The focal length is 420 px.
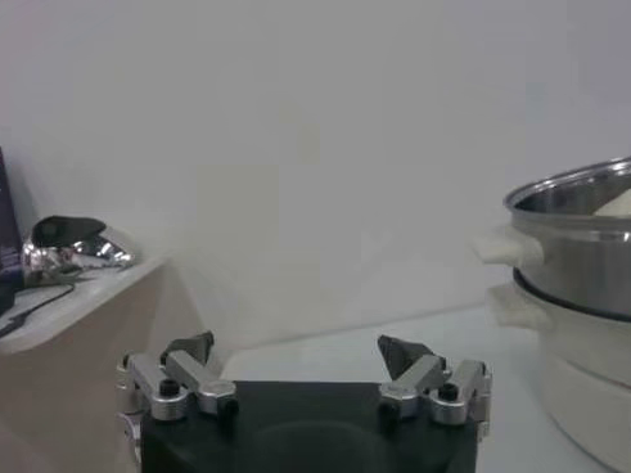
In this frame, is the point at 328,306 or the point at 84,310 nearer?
the point at 84,310

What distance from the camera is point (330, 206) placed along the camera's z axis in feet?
2.34

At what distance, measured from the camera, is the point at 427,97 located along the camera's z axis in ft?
2.21

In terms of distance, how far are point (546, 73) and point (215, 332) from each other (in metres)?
0.69

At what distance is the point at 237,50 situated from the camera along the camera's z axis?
2.205 feet

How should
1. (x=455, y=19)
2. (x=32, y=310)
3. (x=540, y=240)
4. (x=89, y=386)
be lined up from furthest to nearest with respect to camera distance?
(x=89, y=386), (x=455, y=19), (x=32, y=310), (x=540, y=240)

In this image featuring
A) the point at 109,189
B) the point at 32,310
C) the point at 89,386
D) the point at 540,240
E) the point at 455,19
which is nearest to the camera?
the point at 540,240

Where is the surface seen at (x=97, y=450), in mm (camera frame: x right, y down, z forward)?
(-456, 447, 840)

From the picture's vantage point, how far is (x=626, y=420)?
1.042 ft

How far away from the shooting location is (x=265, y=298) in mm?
753

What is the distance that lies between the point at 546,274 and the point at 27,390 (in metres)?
0.95

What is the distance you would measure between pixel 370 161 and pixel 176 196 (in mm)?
337

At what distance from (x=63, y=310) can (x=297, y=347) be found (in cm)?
38.1

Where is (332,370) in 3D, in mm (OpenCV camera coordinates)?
(24, 200, 632)

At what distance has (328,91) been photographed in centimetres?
67.8

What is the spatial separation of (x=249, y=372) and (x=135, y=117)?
0.47 meters

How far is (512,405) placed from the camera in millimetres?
474

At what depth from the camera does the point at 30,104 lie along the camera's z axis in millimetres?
706

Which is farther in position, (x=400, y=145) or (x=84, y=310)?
(x=400, y=145)

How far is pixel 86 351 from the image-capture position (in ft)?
2.60

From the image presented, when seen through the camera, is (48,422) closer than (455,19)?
No

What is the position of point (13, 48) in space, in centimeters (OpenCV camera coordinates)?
(-52.4, -32.7, 68.8)

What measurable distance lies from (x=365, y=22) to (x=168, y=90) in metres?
0.33
